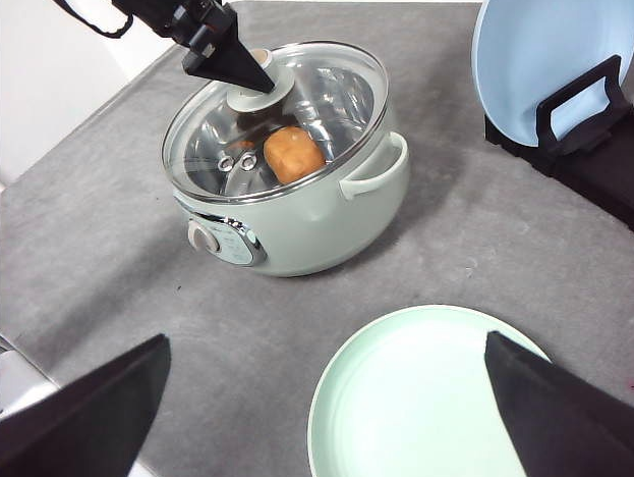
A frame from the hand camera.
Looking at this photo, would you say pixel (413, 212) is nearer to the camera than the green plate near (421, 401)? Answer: no
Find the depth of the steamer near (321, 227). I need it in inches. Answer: 16.6 in from the camera.
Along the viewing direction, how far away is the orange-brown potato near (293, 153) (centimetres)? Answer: The depth is 48.1 cm.
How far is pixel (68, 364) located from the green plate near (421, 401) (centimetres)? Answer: approx 39.1 cm
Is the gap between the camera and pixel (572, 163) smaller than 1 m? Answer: yes
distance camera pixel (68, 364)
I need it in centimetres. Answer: Estimated at 52.4 cm.
